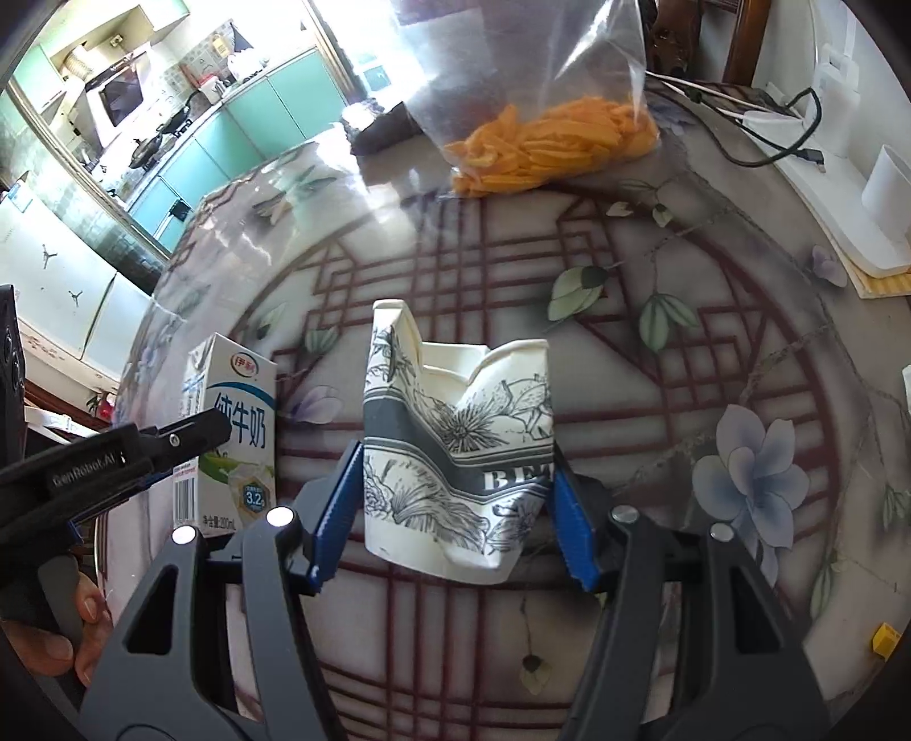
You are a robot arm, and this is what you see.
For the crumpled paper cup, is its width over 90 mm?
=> No
